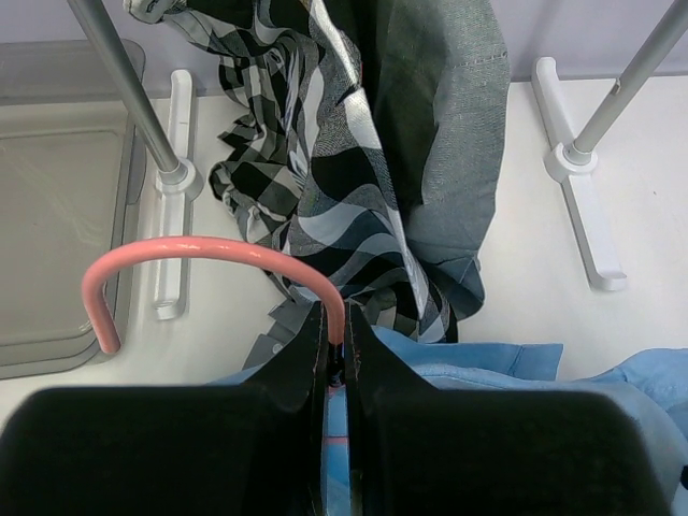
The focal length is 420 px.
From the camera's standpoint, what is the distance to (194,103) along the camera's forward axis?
1.943ft

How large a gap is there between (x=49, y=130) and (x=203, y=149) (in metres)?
0.22

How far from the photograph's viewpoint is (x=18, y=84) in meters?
0.58

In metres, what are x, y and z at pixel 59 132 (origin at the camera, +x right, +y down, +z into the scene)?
(-0.399, -0.180, 0.577)

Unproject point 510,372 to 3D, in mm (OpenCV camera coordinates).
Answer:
(154, 103, 390)

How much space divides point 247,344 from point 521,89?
542mm

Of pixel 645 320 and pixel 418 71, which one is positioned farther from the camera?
pixel 645 320

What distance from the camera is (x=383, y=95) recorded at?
0.768 feet

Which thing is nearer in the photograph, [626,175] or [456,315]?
[456,315]

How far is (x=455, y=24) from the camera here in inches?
6.05

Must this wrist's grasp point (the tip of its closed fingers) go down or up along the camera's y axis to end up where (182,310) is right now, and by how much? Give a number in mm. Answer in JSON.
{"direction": "down", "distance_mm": 34}

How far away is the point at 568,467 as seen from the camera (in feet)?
0.10

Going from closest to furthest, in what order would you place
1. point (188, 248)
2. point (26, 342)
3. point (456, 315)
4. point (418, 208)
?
point (188, 248) < point (418, 208) < point (456, 315) < point (26, 342)

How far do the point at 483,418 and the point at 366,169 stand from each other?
17.9 cm

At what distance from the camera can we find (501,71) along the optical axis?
0.502 ft

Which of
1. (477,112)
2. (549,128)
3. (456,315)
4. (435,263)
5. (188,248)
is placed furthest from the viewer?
(549,128)

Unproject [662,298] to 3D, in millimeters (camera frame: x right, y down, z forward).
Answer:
(373, 43, 487)

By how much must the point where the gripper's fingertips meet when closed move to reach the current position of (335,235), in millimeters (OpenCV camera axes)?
(-4, -36, 124)

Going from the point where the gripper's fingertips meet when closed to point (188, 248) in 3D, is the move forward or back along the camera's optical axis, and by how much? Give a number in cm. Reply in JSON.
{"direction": "back", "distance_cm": 4.0}

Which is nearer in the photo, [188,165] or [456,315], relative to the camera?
[456,315]

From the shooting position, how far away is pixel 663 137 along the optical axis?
59.5cm

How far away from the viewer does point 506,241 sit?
1.690ft

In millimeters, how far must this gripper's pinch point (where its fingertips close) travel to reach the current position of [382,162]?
76

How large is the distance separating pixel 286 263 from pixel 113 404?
80 mm

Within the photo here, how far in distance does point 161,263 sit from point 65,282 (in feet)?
0.39

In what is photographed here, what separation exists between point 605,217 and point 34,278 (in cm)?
68.5

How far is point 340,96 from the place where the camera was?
0.17 m
